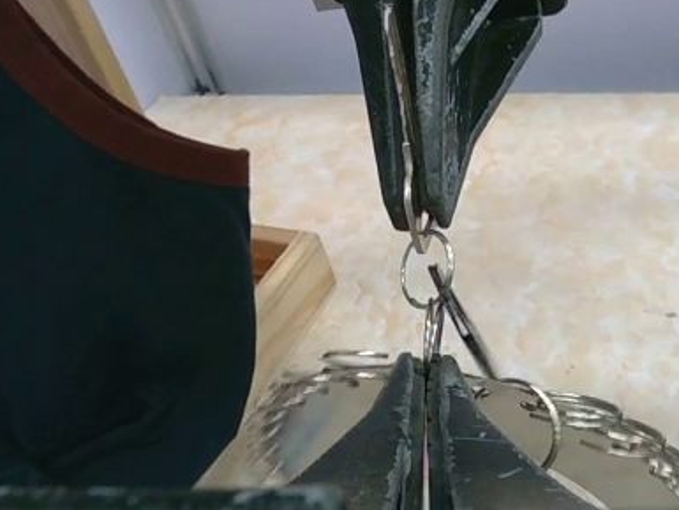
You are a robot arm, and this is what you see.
Order the surface at (156, 198) and the surface at (672, 297) by distance to the camera: which is closest? Use a full sentence.
Of the surface at (156, 198) and the surface at (672, 297), the shallower in depth is the surface at (156, 198).
Please estimate how far the surface at (432, 406) lies from the surface at (568, 184). Use a full sentence.
The actual distance between the surface at (432, 406) and the surface at (568, 184) is close to 47.3 centimeters.
Estimate depth: the surface at (432, 406). Use a full sentence.
The surface at (432, 406) lies at roughly 11.2 centimeters from the camera.
Checking: how far is the surface at (568, 184) from my camera right now? Use a full sentence.
The camera's distance to the surface at (568, 184) comes out to 54.5 centimeters.
whats closer to the camera the surface at (305, 251) or the surface at (78, 387)
Use a full sentence.
Comparing how far the surface at (305, 251) and the surface at (78, 387) are from the camera, the nearer is the surface at (78, 387).
